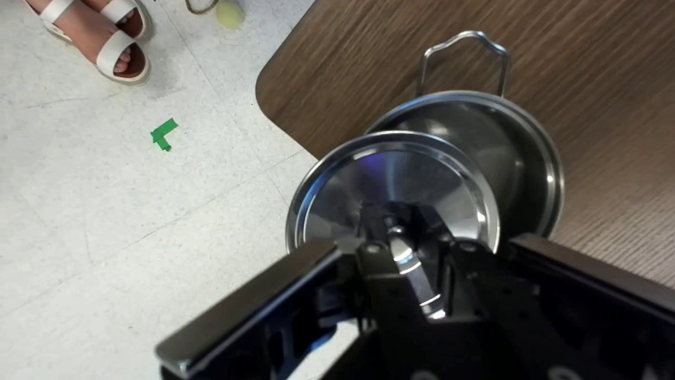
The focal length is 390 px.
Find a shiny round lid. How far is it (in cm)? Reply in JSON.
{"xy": [394, 165], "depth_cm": 17.4}
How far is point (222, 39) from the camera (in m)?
0.83
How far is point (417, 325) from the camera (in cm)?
8.5
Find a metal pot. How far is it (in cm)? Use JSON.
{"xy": [474, 119], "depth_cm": 18.4}
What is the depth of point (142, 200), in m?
0.96
